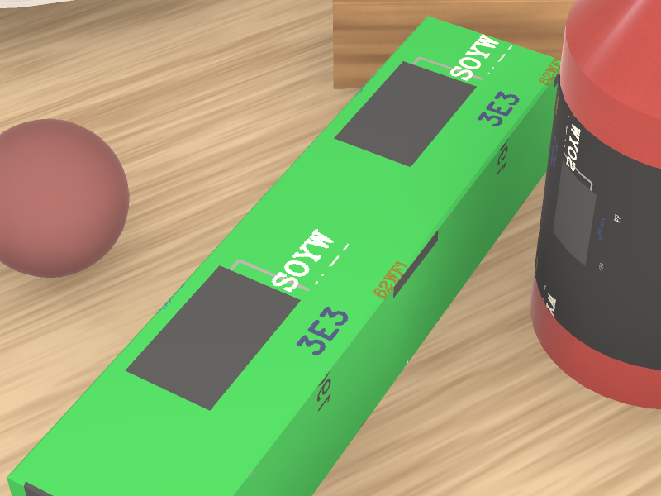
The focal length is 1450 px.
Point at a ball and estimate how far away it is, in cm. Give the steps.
Pixel: (59, 197)
Edge pixels: (64, 121), (64, 275)
Size in the image = 275 - 121 = 154 px
True size ≈ 4.1 cm
Distance from the camera = focal length · true size / size in the image = 1450 · 4.1 / 154 = 38.6 cm
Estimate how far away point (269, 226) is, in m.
0.360
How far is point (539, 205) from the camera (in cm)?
42.1
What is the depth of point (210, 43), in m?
0.478
